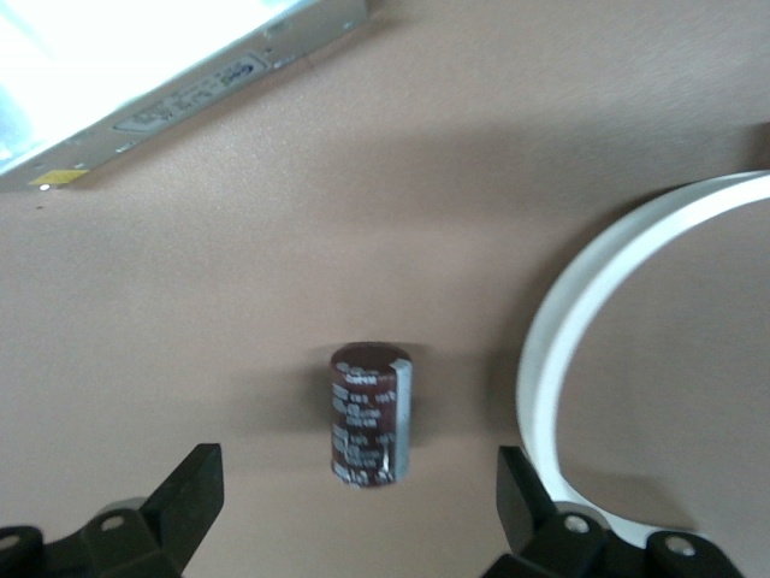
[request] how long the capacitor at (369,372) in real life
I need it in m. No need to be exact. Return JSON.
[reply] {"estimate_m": 0.05}
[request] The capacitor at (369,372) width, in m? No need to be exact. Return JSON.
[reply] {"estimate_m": 0.03}
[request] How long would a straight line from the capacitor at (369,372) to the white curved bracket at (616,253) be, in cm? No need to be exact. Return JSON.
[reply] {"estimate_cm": 9}
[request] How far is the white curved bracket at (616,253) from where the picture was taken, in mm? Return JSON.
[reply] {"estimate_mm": 149}
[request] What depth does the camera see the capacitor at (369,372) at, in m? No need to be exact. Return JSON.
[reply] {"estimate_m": 0.16}
